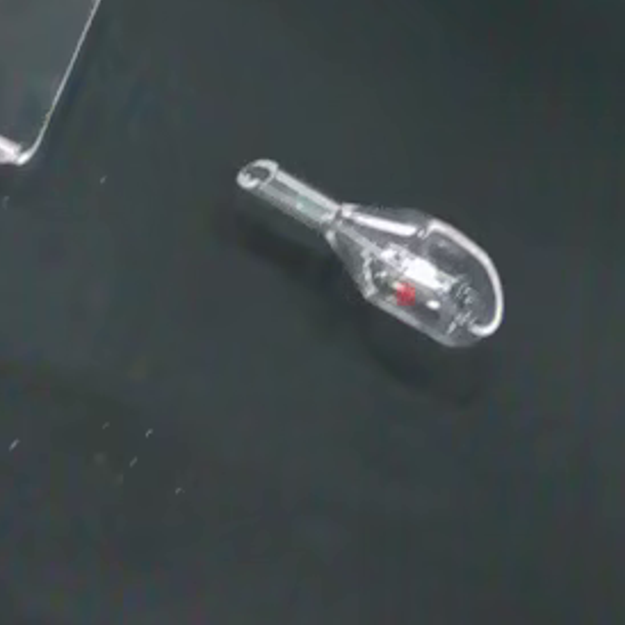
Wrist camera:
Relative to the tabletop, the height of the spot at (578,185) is 0.0 cm.
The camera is 36.4 cm above the tabletop.
